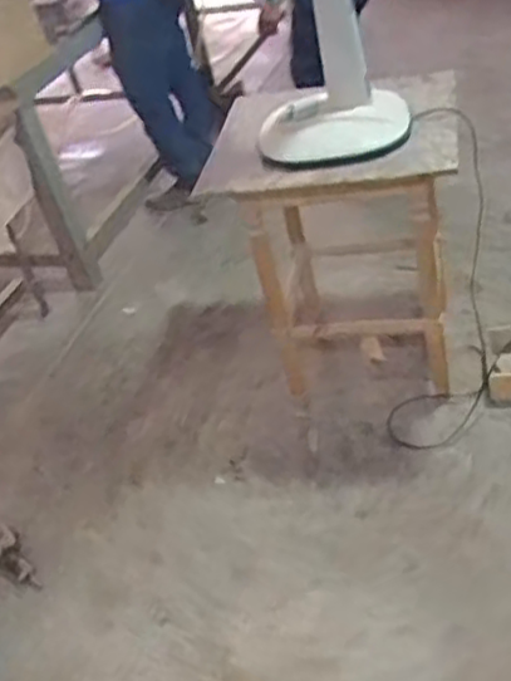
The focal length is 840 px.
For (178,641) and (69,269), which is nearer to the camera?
(178,641)

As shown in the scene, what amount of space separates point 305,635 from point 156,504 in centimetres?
47.2

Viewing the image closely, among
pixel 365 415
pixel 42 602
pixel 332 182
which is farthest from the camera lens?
pixel 365 415

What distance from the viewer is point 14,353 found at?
2620mm

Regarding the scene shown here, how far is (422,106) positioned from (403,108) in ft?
0.180

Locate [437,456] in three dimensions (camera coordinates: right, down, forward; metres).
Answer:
(0.399, 0.253, 1.848)

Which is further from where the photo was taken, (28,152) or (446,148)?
(28,152)

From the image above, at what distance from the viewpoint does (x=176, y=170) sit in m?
2.720

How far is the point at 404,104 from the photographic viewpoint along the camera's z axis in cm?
171.4

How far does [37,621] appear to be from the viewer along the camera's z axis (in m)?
1.734

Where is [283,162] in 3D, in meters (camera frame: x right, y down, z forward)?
(0.057, -0.364, 1.703)

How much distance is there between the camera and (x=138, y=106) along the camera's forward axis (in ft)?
8.666

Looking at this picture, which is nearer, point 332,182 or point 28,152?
point 332,182

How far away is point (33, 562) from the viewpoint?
6.067 ft

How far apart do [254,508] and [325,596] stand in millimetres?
284

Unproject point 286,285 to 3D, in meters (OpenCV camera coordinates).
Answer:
(0.085, -0.148, 2.255)

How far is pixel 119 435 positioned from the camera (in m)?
2.125

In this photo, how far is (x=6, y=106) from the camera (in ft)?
7.236

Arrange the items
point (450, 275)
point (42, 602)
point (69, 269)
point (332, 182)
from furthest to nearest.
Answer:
1. point (69, 269)
2. point (450, 275)
3. point (42, 602)
4. point (332, 182)

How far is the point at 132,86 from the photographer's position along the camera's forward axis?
105.98 inches

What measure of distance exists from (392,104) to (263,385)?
2.646 feet

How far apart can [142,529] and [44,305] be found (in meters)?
0.906

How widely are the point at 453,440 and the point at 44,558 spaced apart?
0.924 meters
